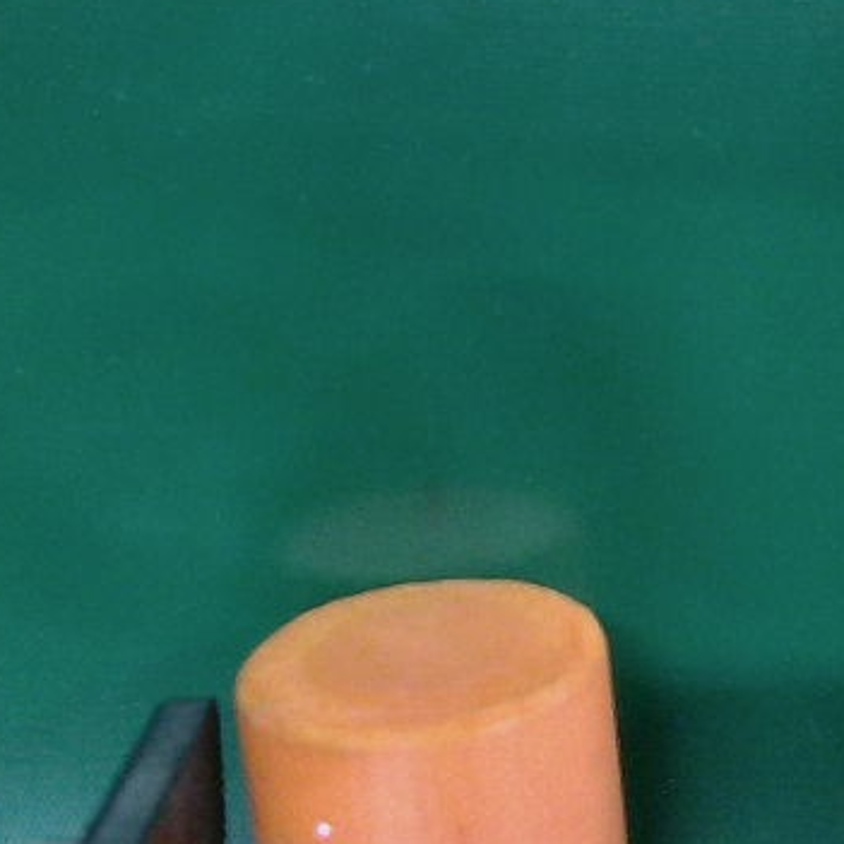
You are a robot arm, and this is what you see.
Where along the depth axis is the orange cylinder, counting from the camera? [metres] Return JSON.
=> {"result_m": 0.121}
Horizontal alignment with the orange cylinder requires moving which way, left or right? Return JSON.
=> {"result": "left"}
